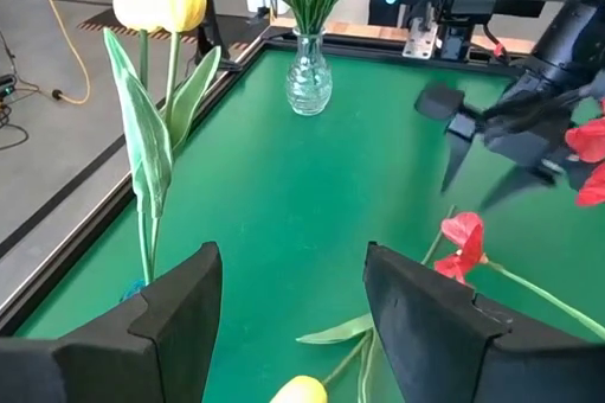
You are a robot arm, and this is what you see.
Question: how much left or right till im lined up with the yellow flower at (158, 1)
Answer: left 6.5 cm

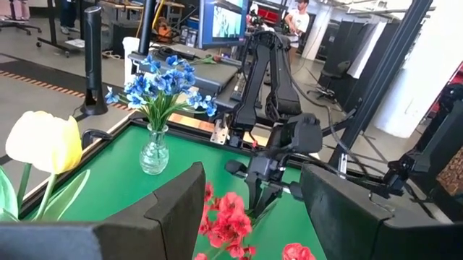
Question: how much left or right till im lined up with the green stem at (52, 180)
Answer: left 16.3 cm

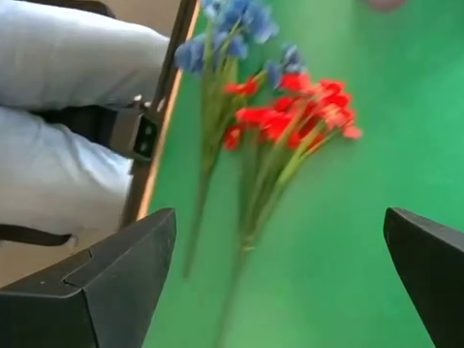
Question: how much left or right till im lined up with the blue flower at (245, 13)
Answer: left 2.4 cm

